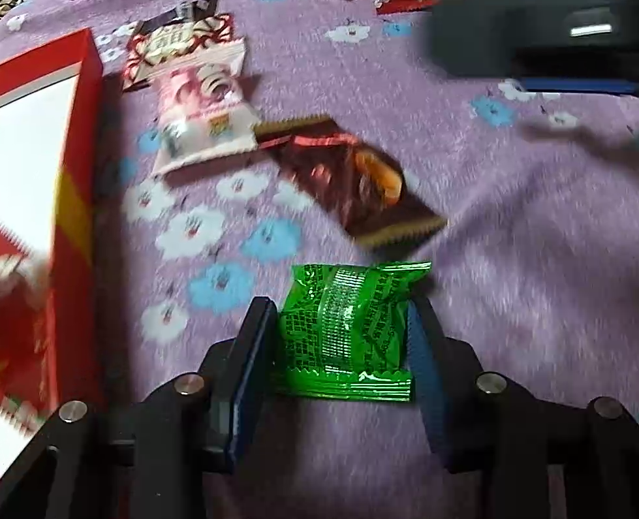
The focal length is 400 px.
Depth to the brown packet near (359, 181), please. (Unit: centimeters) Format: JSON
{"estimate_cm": 14.4}
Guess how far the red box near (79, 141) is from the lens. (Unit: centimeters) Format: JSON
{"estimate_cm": 14.6}
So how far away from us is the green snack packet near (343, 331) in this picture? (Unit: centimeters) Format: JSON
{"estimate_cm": 11.0}
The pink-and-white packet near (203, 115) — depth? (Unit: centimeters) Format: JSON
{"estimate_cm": 15.8}
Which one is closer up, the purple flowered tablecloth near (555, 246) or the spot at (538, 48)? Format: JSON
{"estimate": "spot at (538, 48)"}
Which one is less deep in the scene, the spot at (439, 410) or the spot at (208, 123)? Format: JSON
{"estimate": "spot at (439, 410)"}
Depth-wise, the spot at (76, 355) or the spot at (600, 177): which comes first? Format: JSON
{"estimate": "spot at (76, 355)"}
